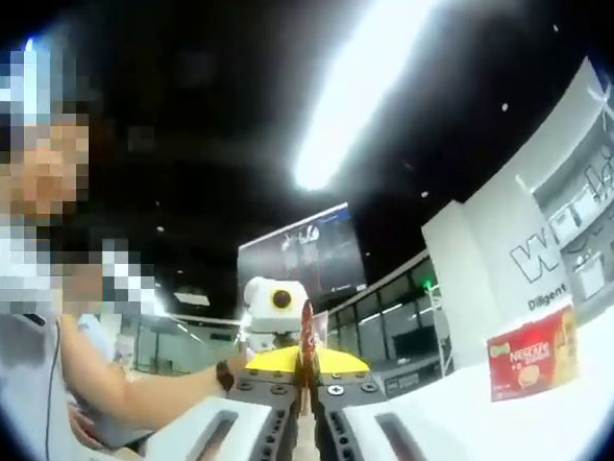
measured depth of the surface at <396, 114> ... 1.72m
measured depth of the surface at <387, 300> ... 4.06m
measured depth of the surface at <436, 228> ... 2.62m
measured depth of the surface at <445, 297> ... 2.24m
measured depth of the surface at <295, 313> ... 0.25m
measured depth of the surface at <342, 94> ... 1.43m
